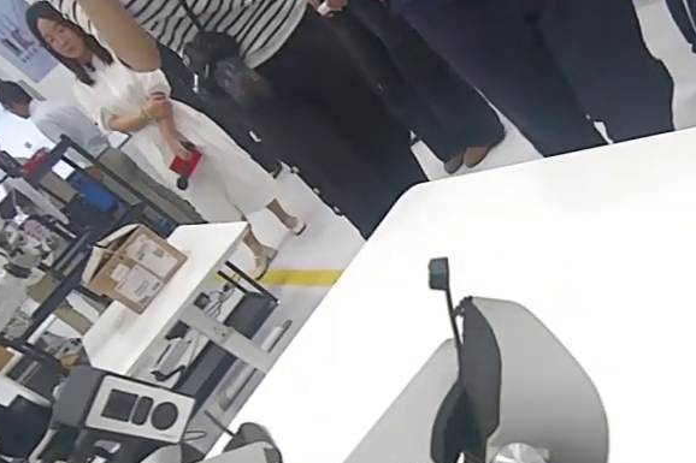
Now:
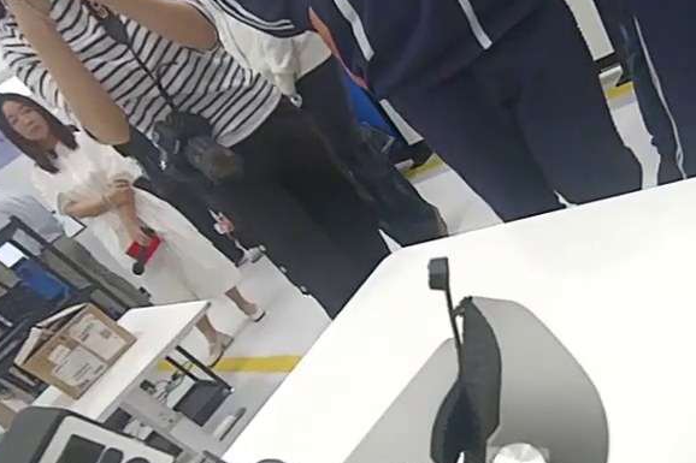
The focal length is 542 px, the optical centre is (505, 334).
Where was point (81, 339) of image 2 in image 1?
[137, 258]
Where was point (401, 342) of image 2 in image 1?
[411, 282]
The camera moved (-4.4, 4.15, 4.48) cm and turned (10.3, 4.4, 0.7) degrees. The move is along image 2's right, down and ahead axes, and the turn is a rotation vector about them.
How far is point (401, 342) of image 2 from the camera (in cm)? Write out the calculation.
Same point in image 1: (411, 282)
Lens distortion: small
Corrected for the turn = (411, 282) rotated by (-10.3, -4.4, -0.7) degrees = (367, 381)
Disparity in y = 381 - 342 = 39 px
Pixels from centre = 381 - 334 = 47 px
Depth = (focal length * move down - pixels from centre * move ahead) / disparity = (542 * 4.15 - 47 * 4.48) / 39 = (2249.3 - 210.56) / 39 = 2038.74 / 39 = 52.3 cm
